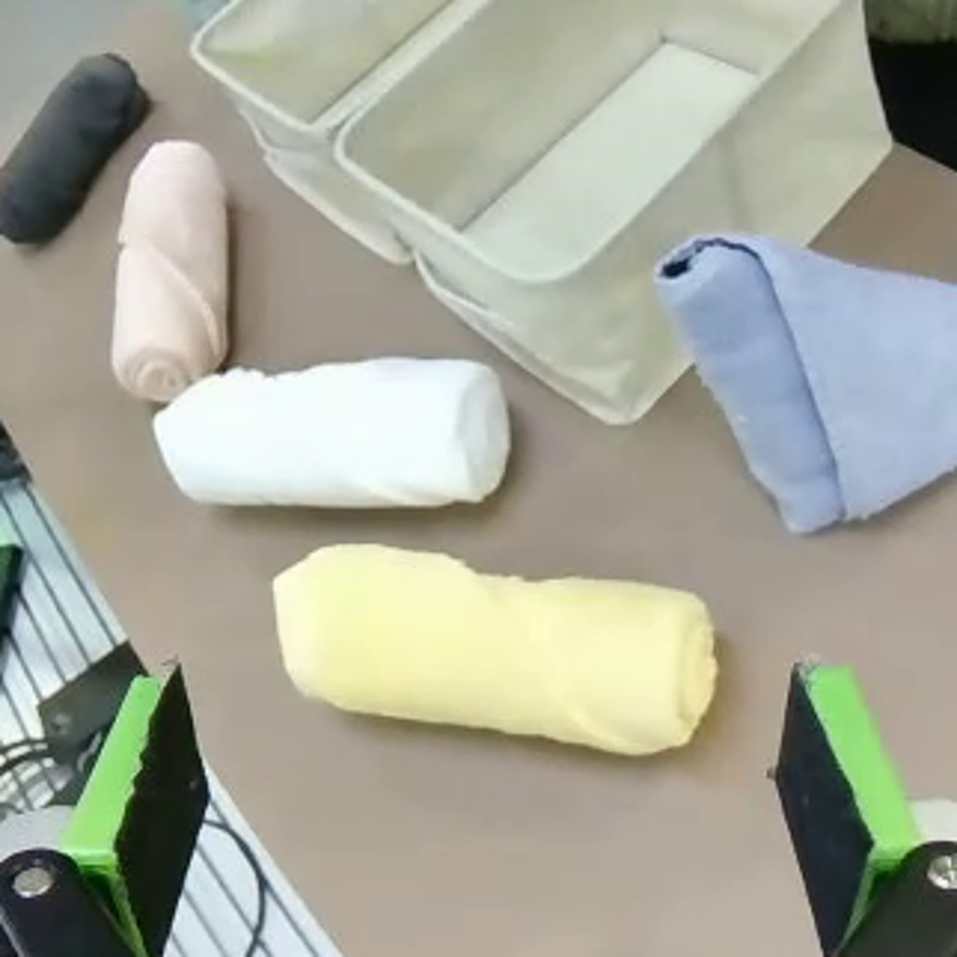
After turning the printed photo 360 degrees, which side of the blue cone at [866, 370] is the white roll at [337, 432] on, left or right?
left
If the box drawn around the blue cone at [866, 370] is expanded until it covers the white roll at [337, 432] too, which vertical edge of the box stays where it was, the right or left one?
right
